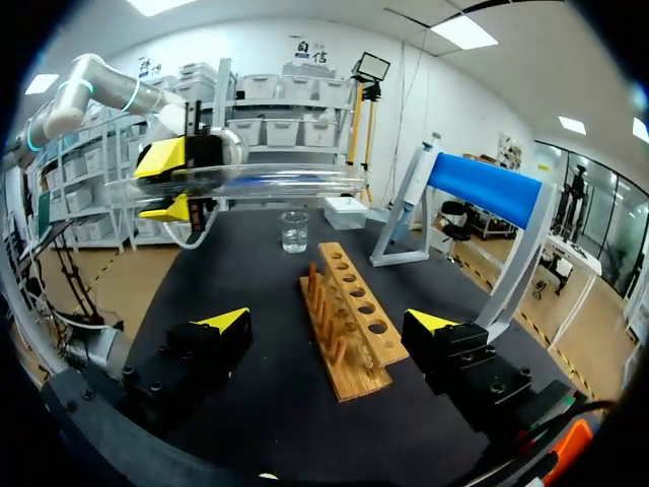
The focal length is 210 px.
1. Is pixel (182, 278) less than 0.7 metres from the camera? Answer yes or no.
yes
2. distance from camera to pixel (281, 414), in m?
0.174
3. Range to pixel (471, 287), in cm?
40.3
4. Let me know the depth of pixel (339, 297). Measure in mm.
353
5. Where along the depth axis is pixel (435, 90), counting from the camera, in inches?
87.6
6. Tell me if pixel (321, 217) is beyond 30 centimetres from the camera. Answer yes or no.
yes
